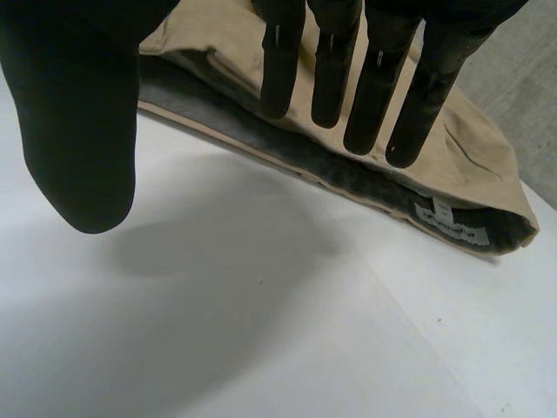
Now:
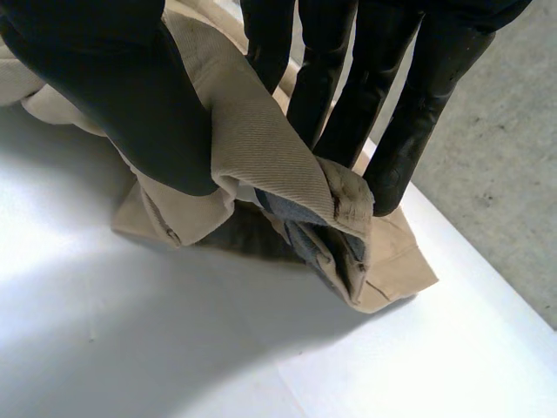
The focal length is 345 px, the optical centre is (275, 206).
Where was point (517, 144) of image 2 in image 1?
out of view
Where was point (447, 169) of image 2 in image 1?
[553, 151]
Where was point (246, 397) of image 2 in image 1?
[399, 353]
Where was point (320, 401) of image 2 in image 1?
[467, 368]
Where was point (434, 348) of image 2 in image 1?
out of view
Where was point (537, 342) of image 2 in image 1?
out of view
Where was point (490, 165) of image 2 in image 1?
out of view
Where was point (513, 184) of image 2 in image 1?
out of view
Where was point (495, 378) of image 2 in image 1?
out of view
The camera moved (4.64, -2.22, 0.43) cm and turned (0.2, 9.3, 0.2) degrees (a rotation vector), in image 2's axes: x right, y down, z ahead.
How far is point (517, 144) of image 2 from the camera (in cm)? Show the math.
In image 1: out of view, so can't triangulate
Depth ≈ 55.5 cm
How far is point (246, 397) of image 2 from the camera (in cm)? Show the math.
In image 1: (399, 353)
Lens distortion: small
Without the rotation = (399, 353) rotated by (-0.2, -9.3, -0.2) degrees = (339, 348)
Disparity in x = 339 - 246 = 93 px
Pixels from centre = 339 - 275 = 64 px
Depth = (focal length · move right - pixels from centre · move ahead) / disparity = (345 · 4.64 - 64 · 0.43) / 93 = (1600.8 - 27.52) / 93 = 1573.28 / 93 = 16.9 cm
